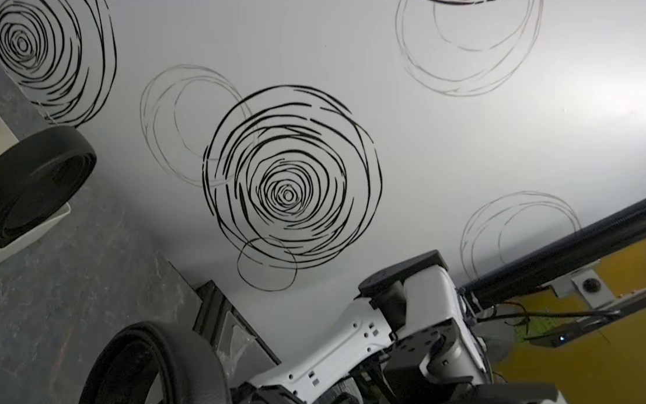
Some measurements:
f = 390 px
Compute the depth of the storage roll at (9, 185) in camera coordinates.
Its depth is about 31.4 centimetres.
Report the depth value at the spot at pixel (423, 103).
It's about 65.5 centimetres away.
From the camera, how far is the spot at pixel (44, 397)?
About 36.9 centimetres.
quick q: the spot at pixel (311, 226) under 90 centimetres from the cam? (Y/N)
Y
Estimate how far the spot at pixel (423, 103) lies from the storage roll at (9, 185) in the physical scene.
~56.8 centimetres
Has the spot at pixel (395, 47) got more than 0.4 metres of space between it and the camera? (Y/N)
Y
